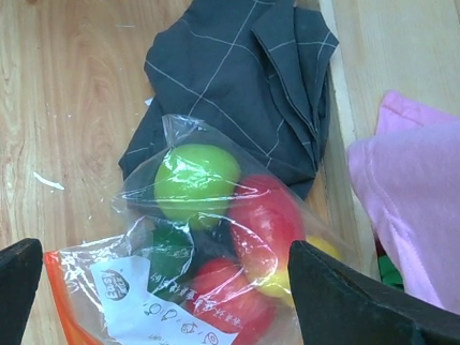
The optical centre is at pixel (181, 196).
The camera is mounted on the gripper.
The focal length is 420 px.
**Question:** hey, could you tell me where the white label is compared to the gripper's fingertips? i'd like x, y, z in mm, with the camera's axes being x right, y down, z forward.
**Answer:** (-15, 79, 165)

